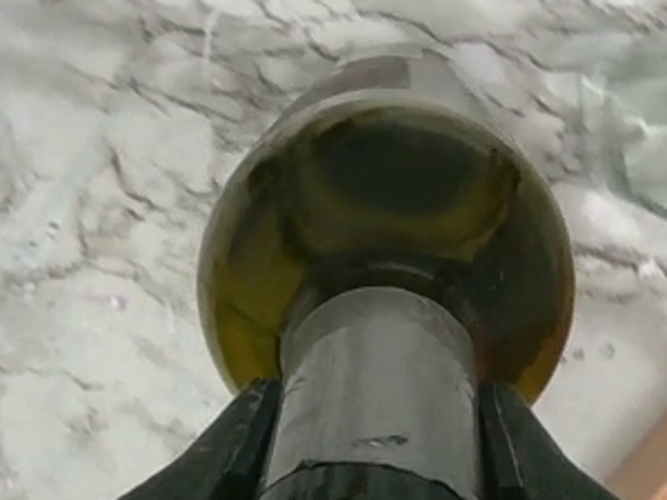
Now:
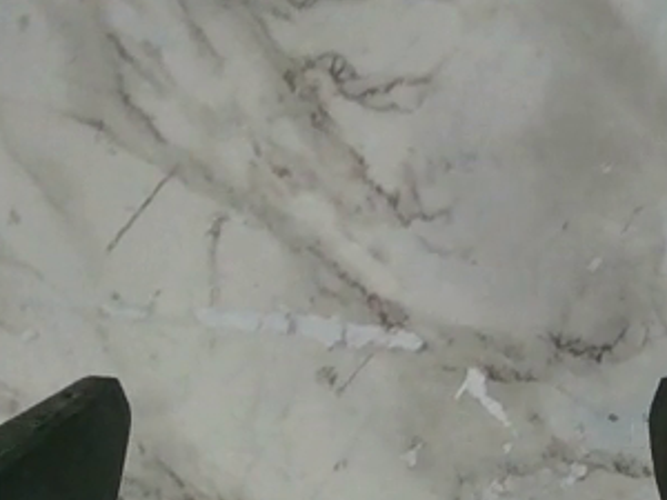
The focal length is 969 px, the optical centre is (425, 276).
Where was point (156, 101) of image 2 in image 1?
out of view
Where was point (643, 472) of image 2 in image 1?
[67, 271]
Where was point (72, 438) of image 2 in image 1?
on the gripper
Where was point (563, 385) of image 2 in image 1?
out of view
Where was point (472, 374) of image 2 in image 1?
out of view
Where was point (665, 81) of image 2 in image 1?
out of view
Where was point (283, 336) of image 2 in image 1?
out of view
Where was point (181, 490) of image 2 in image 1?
out of view
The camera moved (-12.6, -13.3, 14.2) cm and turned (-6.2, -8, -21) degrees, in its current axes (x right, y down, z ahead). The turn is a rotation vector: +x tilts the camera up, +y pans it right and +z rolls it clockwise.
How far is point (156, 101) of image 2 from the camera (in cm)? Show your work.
Match in image 1: out of view, so can't triangulate
Depth: about 24.2 cm
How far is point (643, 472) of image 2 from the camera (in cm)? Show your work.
Match in image 1: (67, 271)
Lens distortion: small
Without the rotation = (67, 271) rotated by (6.2, 8, 21) degrees = (251, 69)
Parallax in y = 69 - 472 = -403 px
Pixels from centre = 69 - 276 = -207 px
Depth = (focal length * move down - pixels from centre * move ahead) / parallax = (969 * (-13.3) - (-207) * 14.2) / (-403) = (-12887.7 - (-2939.4)) / (-403) = -9948.3 / (-403) = 24.7 cm
